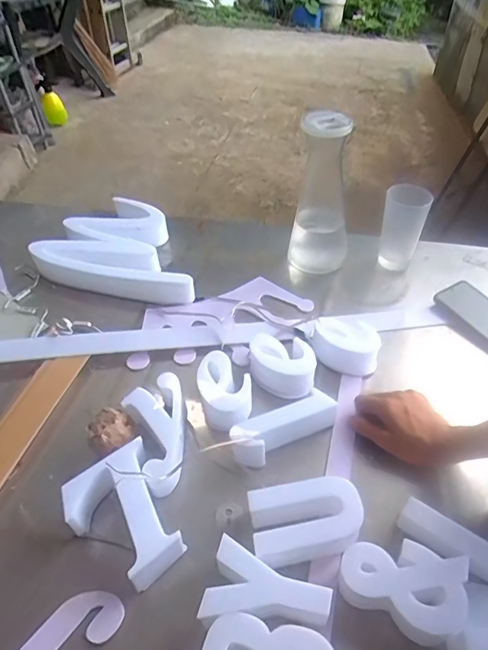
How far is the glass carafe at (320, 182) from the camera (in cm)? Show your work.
Edges: (330, 110), (315, 274)
Real size ≈ 26.9 cm
Size in pixels = √((330 - 315)² + (274 - 110)²) = 165 px
Focal length ≈ 450 px
Distance = focal length · real size / size in pixels = 450 · 26.9 / 165 = 73.4 cm
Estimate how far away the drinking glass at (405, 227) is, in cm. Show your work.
Edges: (415, 184), (384, 268)
Real size ≈ 15.4 cm
Size in pixels = √((415 - 384)² + (268 - 184)²) = 90 px
Distance = focal length · real size / size in pixels = 450 · 15.4 / 90 = 77.0 cm
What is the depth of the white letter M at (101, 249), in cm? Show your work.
Edges: (27, 247), (193, 280)
Real size ≈ 28.8 cm
Size in pixels = √((193 - 27)² + (280 - 247)²) = 169 px
Distance = focal length · real size / size in pixels = 450 · 28.8 / 169 = 76.7 cm
